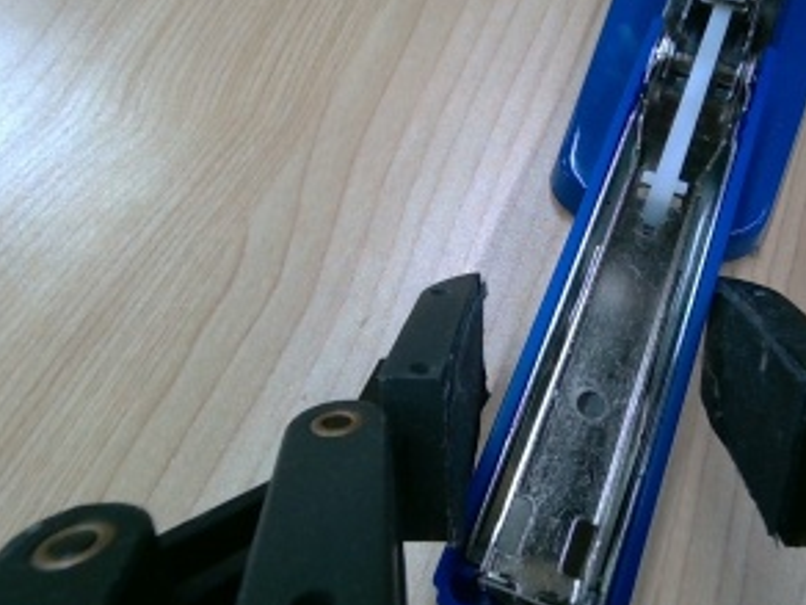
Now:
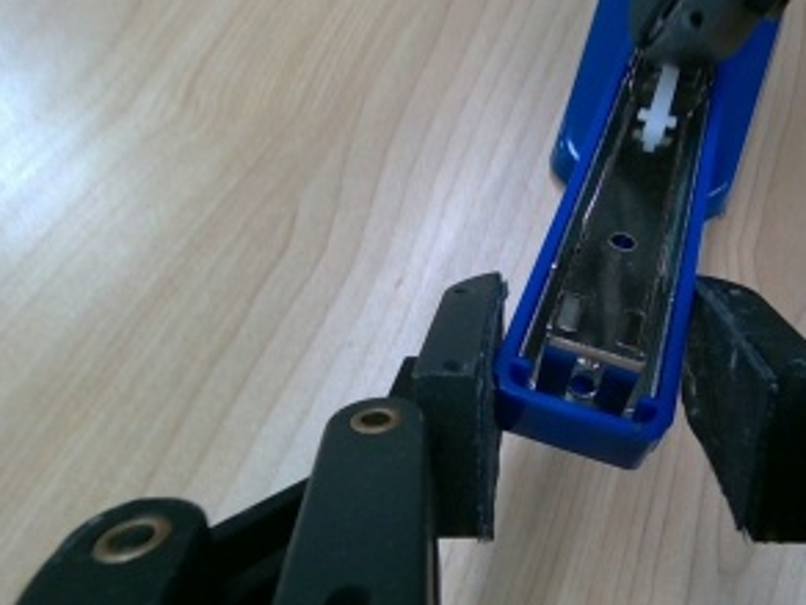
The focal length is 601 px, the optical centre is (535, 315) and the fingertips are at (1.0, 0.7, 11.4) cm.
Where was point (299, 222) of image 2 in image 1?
[250, 245]
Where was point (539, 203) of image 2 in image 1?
[531, 223]
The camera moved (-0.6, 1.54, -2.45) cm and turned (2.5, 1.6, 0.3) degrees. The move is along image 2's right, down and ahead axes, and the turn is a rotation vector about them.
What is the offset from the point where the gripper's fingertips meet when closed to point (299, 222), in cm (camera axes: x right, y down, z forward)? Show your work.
Same point in image 1: (250, 245)
Lens distortion: small
With the camera's turn undone = (250, 245) rotated by (-2.5, -1.6, -0.3) degrees = (230, 272)
Disparity in x = 230 − 299 = -69 px
Pixels from centre = 230 − 535 = -305 px
Depth = (focal length × move right − pixels from centre × move ahead) / disparity = (601 × (-0.6) − (-305) × (-2.45)) / (-69) = (-360.6 − 747.25) / (-69) = -1107.85 / (-69) = 16.1 cm
Right of the camera = (x − centre x) × depth / focal length = (299 − 535) × 16.1 / 601 = -6.3 cm
Down from the camera = (y − centre y) × depth / focal length = (222 − 315) × 16.1 / 601 = -2.5 cm
Offset = (right, down, depth) − fingertips = (-6.3, -2.5, 16.1) − (1.0, 0.7, 11.4) = (-7.3, -3.2, 4.7) cm
Would the fingertips close on that exact spot? no
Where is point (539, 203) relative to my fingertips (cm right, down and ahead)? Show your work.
Same point in image 1: (531, 223)
Lens distortion: small
With the camera's turn undone = (531, 223) rotated by (-2.5, -1.6, -0.3) degrees = (514, 250)
Disparity in y = 250 − 203 = 47 px
Pixels from centre = 250 − 315 = -65 px
Depth = (focal length × move down − pixels from centre × move ahead) / disparity = (601 × 1.54 − (-65) × (-2.45)) / 47 = (925.54 − 159.25) / 47 = 766.29 / 47 = 16.3 cm
Right of the camera = (x − centre x) × depth / focal length = (539 − 535) × 16.3 / 601 = 0.1 cm
Down from the camera = (y − centre y) × depth / focal length = (203 − 315) × 16.3 / 601 = -3.0 cm
Offset = (right, down, depth) − fingertips = (0.1, -3.0, 16.3) − (1.0, 0.7, 11.4) = (-0.9, -3.7, 4.9) cm
Would the fingertips close on that exact spot? no
